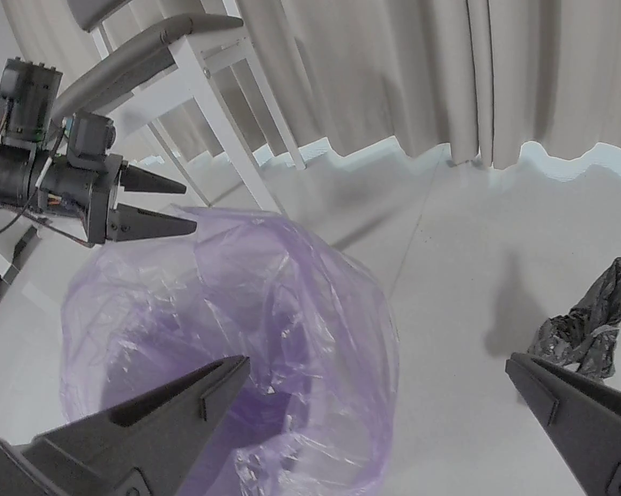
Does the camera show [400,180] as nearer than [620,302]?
No

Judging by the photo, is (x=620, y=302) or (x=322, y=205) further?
(x=322, y=205)

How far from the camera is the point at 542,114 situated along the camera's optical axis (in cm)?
39.8

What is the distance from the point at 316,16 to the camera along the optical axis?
481 millimetres

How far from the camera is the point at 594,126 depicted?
336mm

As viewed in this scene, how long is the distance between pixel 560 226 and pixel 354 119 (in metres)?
0.53

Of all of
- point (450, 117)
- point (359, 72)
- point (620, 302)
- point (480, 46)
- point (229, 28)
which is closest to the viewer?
point (620, 302)

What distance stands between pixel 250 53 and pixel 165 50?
1.245ft

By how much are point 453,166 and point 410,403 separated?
0.51m

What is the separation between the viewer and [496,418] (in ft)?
0.85

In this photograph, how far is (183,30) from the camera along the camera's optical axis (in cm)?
24.9

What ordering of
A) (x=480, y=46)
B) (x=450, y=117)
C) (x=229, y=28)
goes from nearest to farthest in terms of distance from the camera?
1. (x=480, y=46)
2. (x=229, y=28)
3. (x=450, y=117)

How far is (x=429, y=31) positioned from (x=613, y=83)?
0.39m

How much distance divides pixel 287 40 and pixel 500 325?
80.2cm

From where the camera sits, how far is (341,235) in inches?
22.43

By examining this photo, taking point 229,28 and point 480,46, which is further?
point 229,28

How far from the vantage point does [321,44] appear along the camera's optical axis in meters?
0.52

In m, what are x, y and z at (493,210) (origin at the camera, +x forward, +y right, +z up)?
(0.449, 0.342, 0.068)

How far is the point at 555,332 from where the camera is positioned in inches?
7.74

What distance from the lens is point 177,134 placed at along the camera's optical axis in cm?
111.6

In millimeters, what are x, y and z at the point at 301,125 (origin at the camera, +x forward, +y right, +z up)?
(802, -38, 366)

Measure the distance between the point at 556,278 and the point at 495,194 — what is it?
220 millimetres

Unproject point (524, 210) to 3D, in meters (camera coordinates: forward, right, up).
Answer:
(0.416, 0.393, 0.065)
